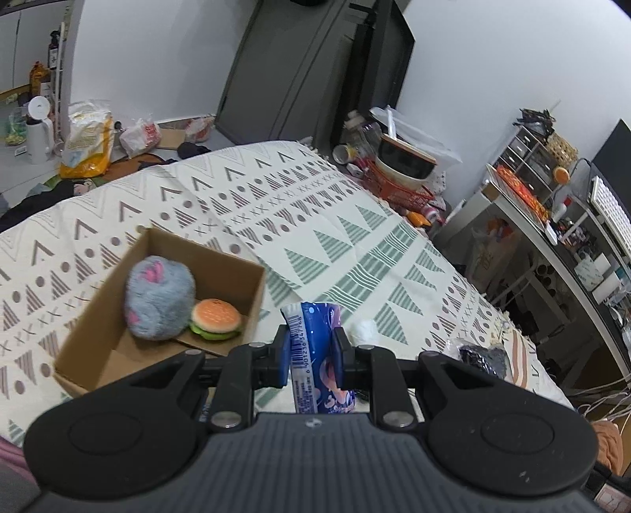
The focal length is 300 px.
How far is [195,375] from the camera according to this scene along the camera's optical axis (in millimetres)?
82

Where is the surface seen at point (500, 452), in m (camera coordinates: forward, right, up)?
(0.042, 0.039, -0.039)

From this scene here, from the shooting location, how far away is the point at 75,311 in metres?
0.27

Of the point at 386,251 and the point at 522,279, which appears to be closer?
the point at 386,251

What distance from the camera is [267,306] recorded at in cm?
39.3

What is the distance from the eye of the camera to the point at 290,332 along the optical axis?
0.445 feet

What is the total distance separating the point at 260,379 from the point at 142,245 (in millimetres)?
266

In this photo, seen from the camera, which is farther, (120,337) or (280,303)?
(280,303)

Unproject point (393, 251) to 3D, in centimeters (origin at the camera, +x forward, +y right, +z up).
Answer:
(59.4, 16.7, 2.6)

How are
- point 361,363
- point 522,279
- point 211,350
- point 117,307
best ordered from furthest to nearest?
1. point 522,279
2. point 211,350
3. point 117,307
4. point 361,363

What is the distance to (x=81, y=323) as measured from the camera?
195 mm

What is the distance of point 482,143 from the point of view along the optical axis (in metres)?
0.86

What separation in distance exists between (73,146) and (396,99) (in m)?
1.26

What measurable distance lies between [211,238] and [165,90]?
1216mm

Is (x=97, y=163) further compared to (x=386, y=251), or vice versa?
(x=97, y=163)

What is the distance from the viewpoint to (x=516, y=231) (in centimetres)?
80.2

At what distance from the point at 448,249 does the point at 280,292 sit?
905 mm

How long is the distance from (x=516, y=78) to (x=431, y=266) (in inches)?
31.14

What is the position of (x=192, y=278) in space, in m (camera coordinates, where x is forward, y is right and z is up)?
(0.309, -0.134, -0.016)

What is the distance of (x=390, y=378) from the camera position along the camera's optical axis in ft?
0.26

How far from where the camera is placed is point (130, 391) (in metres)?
0.06

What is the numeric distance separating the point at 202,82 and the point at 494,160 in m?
1.42

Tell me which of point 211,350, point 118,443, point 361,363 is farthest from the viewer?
point 211,350
